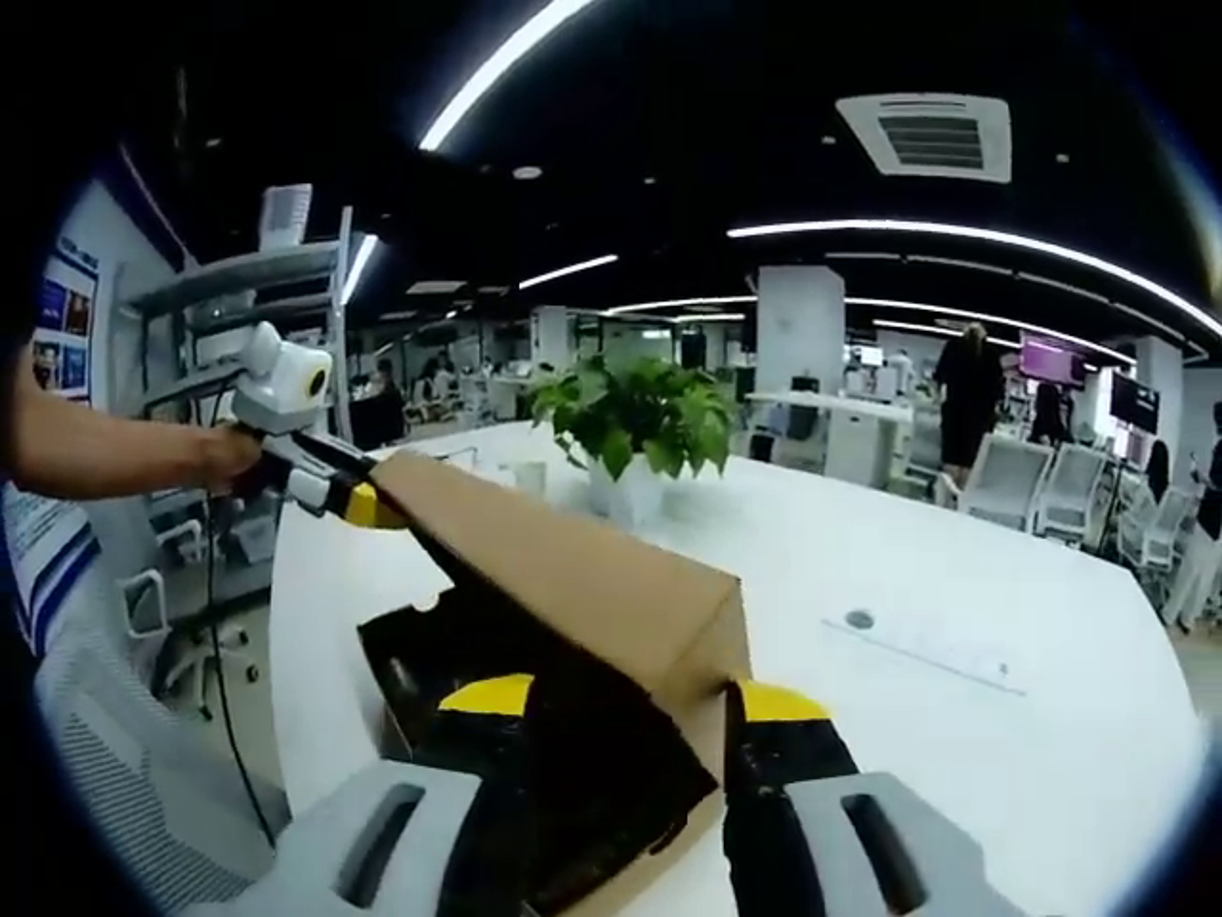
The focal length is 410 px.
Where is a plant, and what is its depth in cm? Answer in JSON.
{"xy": [659, 409], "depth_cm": 64.6}
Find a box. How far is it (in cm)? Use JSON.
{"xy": [621, 625], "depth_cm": 10.7}
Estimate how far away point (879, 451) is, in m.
2.734
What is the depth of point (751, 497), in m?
0.854
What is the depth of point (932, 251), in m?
3.208
